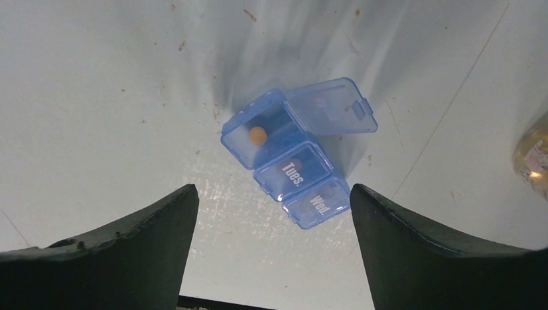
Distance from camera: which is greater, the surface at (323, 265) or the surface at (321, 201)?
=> surface at (323, 265)
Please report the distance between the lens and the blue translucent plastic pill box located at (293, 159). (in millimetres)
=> 151
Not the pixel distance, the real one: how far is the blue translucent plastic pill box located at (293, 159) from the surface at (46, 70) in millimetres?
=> 137
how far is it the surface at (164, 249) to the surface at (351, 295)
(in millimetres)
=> 217
